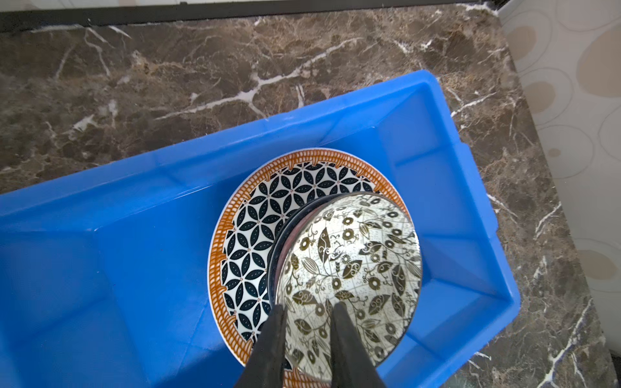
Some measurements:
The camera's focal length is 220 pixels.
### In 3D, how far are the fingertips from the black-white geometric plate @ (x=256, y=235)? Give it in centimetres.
Approximately 13.0cm.

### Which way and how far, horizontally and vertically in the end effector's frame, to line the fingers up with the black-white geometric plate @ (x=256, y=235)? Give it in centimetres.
4.8cm left and 4.2cm down.

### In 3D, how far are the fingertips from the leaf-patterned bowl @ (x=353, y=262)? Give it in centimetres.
Approximately 10.2cm.

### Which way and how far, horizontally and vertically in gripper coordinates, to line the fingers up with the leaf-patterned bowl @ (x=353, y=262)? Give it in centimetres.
4.1cm right and 4.6cm down.

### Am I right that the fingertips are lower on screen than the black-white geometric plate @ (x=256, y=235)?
Yes.

